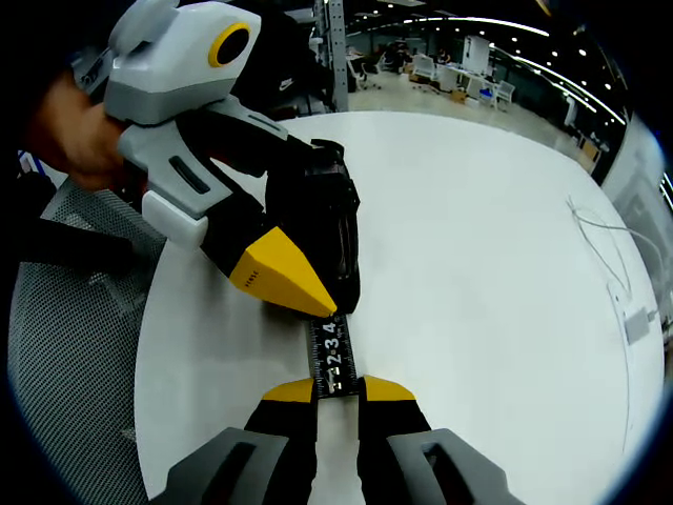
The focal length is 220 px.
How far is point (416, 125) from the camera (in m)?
0.326
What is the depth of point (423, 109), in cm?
203.9
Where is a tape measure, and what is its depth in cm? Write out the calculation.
Pixel: (330, 351)
Edge pixels: (310, 360), (352, 353)
Span in the image = √((352 - 310)² + (360 - 353)²) = 43 px
Real span ≈ 2.3 cm
Distance = focal length × real span / span in the image = 220 × 2.3 / 43 = 11.8 cm
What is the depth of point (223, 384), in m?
0.124
